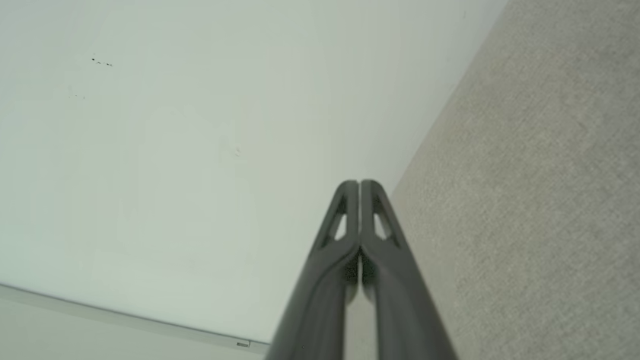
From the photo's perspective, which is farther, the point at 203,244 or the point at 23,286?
the point at 23,286

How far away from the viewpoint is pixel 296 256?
87.6cm

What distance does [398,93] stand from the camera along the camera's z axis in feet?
2.03

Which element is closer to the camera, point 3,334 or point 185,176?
point 185,176

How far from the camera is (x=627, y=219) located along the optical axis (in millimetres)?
155

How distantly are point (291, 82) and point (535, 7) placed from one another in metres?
0.42

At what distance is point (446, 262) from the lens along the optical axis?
290mm

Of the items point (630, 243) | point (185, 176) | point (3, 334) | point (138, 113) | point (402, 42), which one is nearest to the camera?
point (630, 243)

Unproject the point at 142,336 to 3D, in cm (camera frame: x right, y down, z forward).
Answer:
(-45.2, 39.8, 100.2)

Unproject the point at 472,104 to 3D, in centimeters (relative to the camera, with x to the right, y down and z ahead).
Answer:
(13.9, -6.9, 32.8)

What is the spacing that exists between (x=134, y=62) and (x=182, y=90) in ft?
0.28

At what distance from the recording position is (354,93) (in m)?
0.63

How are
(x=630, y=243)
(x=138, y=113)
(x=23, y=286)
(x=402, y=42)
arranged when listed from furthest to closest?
(x=23, y=286), (x=138, y=113), (x=402, y=42), (x=630, y=243)

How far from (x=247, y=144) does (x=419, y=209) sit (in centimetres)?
42.3

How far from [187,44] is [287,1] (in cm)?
18.0

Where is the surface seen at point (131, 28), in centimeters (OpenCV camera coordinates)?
(-29.8, -24.1, 60.8)

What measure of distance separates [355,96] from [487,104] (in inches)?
13.68

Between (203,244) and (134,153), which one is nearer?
(134,153)

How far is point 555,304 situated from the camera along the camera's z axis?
0.18 metres

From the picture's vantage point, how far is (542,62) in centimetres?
24.4

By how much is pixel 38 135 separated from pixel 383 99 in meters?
0.66

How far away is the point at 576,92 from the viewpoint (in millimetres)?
205

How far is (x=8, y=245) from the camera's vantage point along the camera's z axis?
0.95 meters
